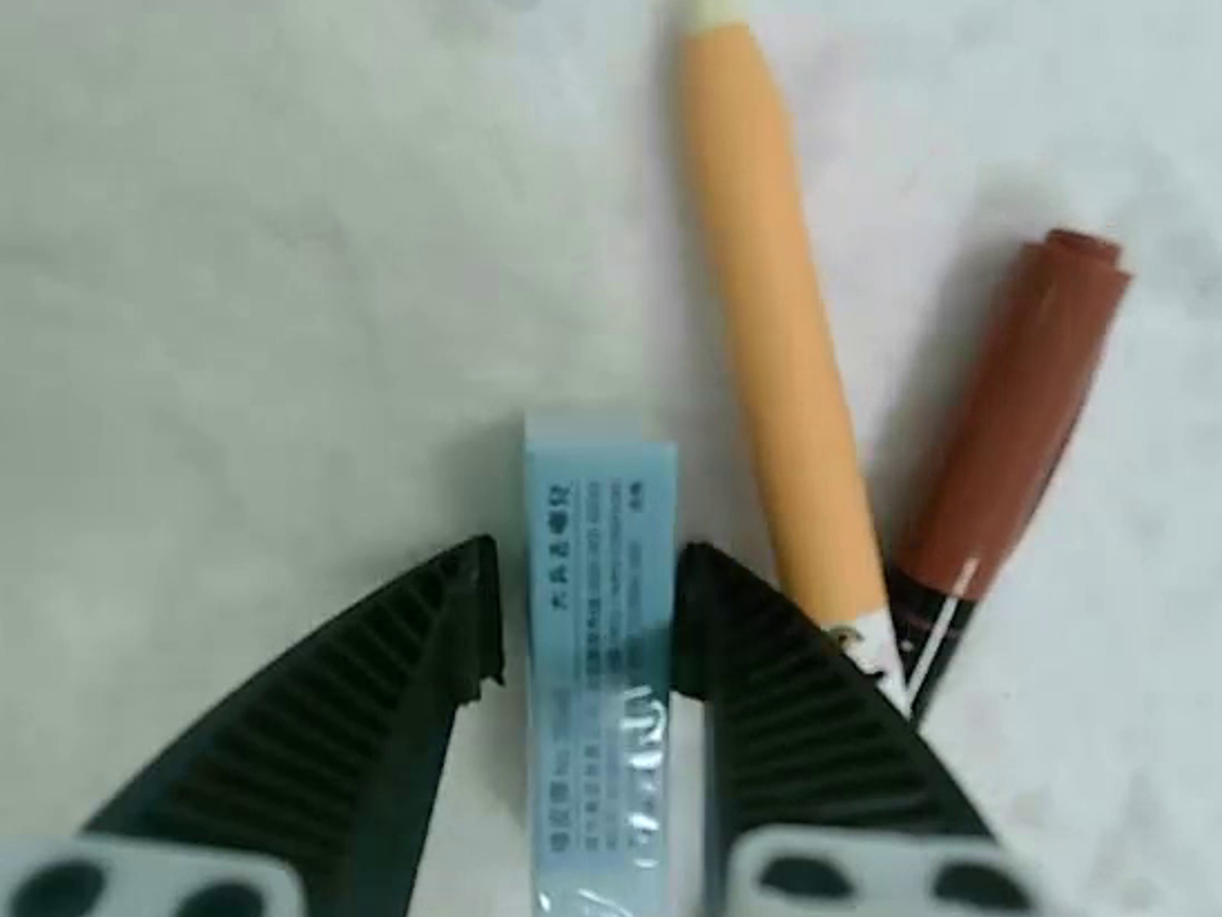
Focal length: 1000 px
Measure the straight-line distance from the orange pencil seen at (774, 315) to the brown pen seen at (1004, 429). about 3.4 cm
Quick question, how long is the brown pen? about 6.3 cm
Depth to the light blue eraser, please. about 12.2 cm
